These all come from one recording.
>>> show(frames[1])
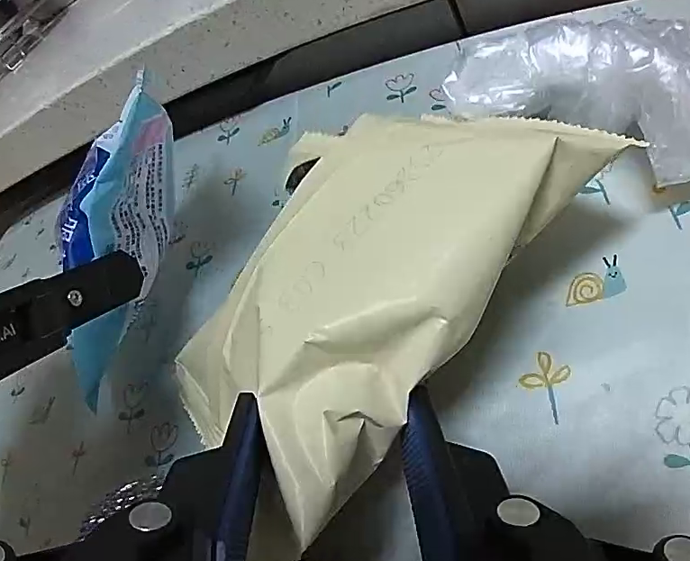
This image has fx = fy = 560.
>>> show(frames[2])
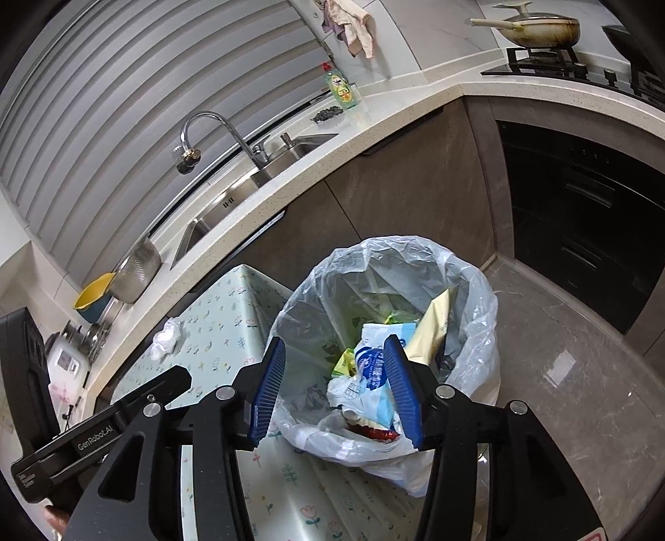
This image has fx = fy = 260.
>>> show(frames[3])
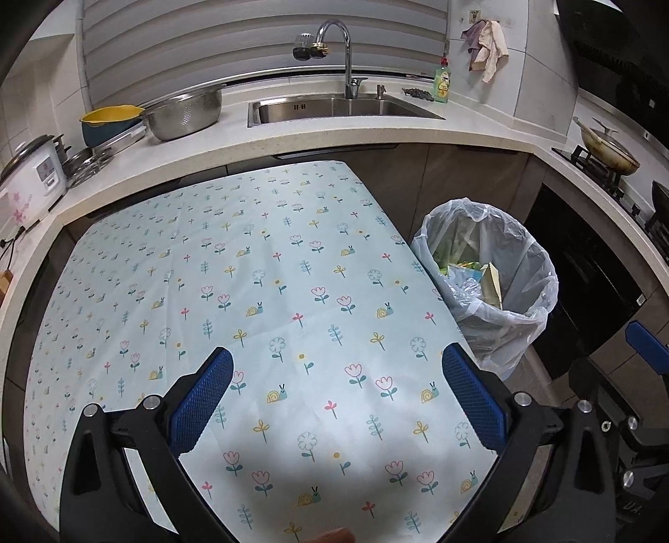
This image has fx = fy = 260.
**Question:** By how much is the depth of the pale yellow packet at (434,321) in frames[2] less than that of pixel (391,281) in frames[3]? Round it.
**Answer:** 6 centimeters.

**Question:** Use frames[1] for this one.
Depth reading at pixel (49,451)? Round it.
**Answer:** 23 centimeters.

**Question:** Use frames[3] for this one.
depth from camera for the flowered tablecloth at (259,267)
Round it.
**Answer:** 31 centimeters.

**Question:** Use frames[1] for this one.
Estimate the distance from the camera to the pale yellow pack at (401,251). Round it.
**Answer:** 12 centimeters.

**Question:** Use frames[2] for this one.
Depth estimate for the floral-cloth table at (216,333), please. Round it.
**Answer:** 39 centimeters.

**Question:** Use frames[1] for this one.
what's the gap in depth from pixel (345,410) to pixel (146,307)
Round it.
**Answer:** 14 centimeters.

